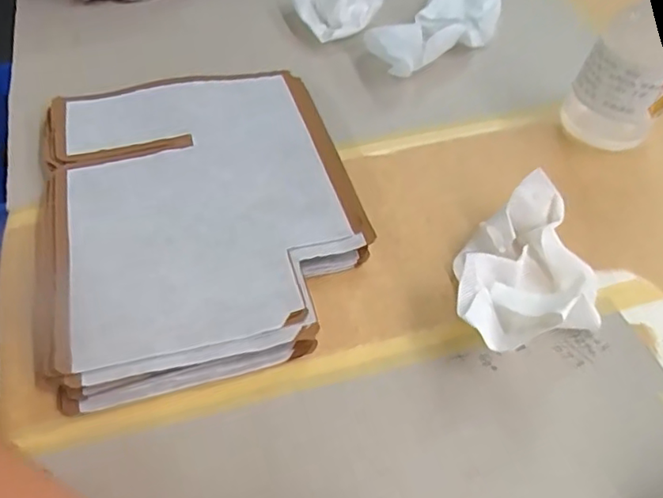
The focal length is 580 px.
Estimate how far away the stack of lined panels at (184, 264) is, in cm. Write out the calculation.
Endpoints: (191, 78), (191, 388)
Actual size ~ 21.4 cm
Size in the image = 388 - 78 = 310 px
Distance from the camera = focal length * actual size / size in the image = 580 * 21.4 / 310 = 40.0 cm
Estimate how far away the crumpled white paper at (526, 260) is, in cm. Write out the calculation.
Endpoints: (526, 176), (593, 331)
Actual size ~ 10.2 cm
Size in the image = sqrt((593 - 526)**2 + (331 - 176)**2) = 169 px
Distance from the camera = focal length * actual size / size in the image = 580 * 10.2 / 169 = 35.0 cm
